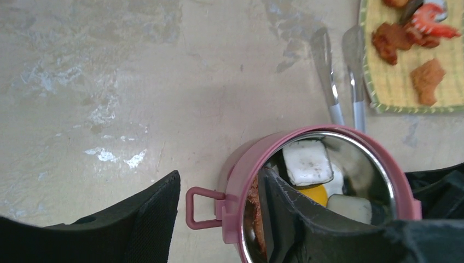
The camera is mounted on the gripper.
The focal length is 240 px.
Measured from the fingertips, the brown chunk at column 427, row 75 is 39 centimetres away.
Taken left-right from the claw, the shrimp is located 31 centimetres to the right.
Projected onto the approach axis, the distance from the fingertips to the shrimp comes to 29 centimetres.
